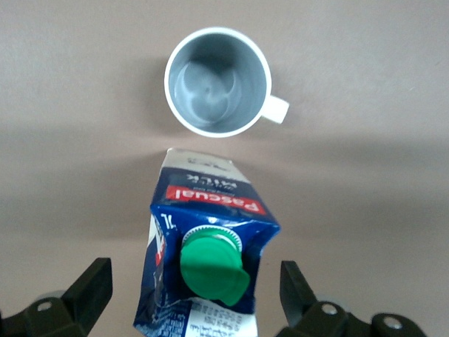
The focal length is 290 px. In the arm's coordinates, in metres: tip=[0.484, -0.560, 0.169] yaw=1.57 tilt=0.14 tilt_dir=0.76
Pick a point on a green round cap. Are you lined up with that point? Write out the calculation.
Green round cap: at (213, 272)
Going straight down, the gripper lands at: (196, 276)
Offset right in the image ~ 0.008 m
Offset up in the image ~ 0.014 m
Image right, in the arm's axes = (cos(yaw), sin(yaw)) = (cos(1.57), sin(1.57)) = (0.001, 1.000)
Image up, in the arm's axes = (-sin(yaw), cos(yaw)) = (-1.000, 0.001)
Move = offset right * image right + offset up * image up = 0.008 * (0.001, 1.000) + 0.014 * (-1.000, 0.001) = (-0.014, 0.008) m
New position = tip + move = (0.484, -0.560) + (-0.014, 0.008) = (0.470, -0.552) m
Distance to move = sqrt((-0.014)**2 + 0.008**2) = 0.016 m
Lined up (within 0.02 m)? 0.016 < 0.02, so yes
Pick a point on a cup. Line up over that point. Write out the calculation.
Cup: at (217, 78)
Going straight down, the gripper lands at: (196, 276)
Offset right in the image ~ 0.033 m
Offset up in the image ~ 0.127 m
Image right, in the arm's axes = (cos(yaw), sin(yaw)) = (cos(1.57), sin(1.57)) = (0.001, 1.000)
Image up, in the arm's axes = (-sin(yaw), cos(yaw)) = (-1.000, 0.001)
Move = offset right * image right + offset up * image up = 0.033 * (0.001, 1.000) + 0.127 * (-1.000, 0.001) = (-0.127, 0.033) m
New position = tip + move = (0.484, -0.560) + (-0.127, 0.033) = (0.357, -0.527) m
Distance to move = sqrt((-0.127)**2 + 0.033**2) = 0.131 m
Lined up already (within 0.02 m)? 0.131 >= 0.02, so no
